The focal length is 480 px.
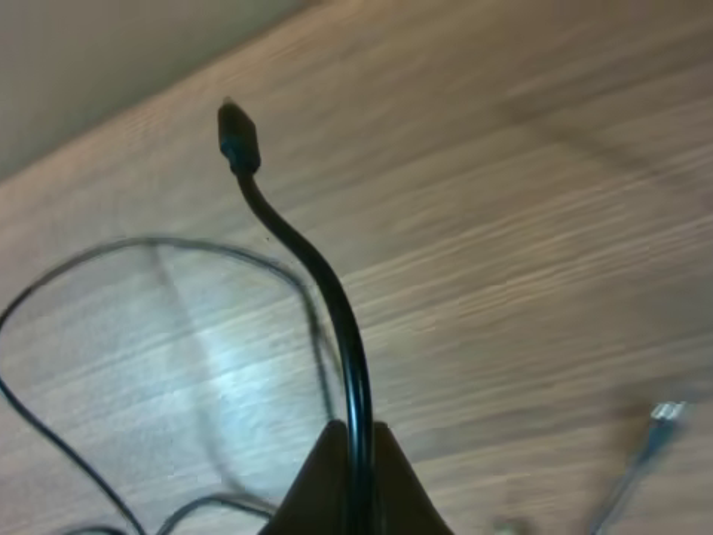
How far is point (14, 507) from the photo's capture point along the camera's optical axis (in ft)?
0.95

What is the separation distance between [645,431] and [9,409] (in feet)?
1.14

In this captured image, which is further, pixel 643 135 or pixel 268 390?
pixel 268 390

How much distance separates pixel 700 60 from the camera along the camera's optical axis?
192mm

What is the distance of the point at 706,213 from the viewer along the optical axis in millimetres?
188

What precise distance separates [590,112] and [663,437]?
0.446 feet

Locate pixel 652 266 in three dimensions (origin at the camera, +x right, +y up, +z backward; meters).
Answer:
(0.120, 0.000, -0.193)

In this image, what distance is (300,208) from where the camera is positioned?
244 millimetres

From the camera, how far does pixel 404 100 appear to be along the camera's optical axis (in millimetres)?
231

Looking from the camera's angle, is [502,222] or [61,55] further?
[61,55]

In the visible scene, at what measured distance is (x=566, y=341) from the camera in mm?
201

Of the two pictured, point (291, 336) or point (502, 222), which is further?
point (291, 336)

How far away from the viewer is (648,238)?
0.636 ft

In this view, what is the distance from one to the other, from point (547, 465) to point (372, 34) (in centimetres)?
21.5

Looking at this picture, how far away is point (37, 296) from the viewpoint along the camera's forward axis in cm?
29.7

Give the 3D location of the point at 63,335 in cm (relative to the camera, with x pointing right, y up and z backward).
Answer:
(-17.6, -4.1, -28.8)

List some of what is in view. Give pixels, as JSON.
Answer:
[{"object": "cord", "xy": [300, 287]}]

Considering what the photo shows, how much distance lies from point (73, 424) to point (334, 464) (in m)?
0.27
